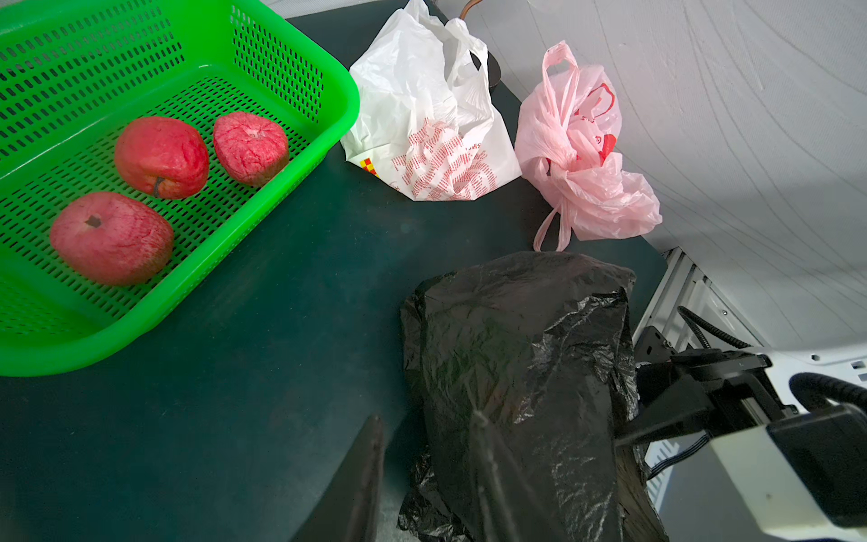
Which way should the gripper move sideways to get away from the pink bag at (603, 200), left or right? left
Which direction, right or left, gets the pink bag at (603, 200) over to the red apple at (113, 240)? left
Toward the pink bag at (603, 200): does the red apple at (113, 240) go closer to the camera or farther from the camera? farther
